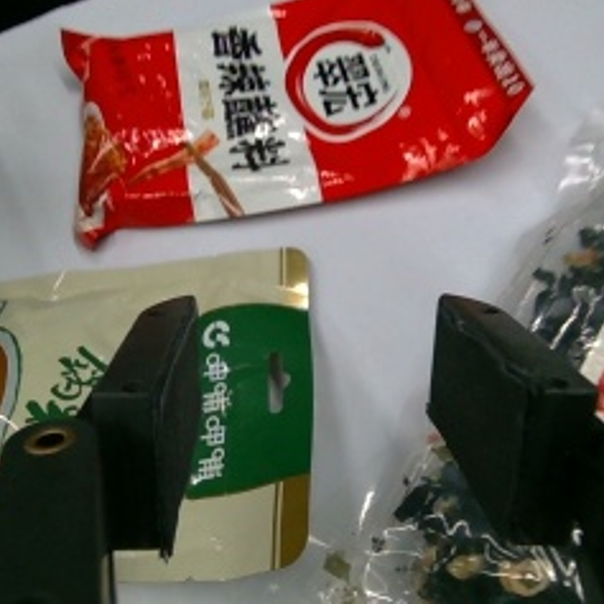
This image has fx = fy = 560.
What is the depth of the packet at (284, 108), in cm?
25.8
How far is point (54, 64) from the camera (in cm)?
33.4
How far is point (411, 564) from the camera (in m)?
0.157
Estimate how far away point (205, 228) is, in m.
0.255
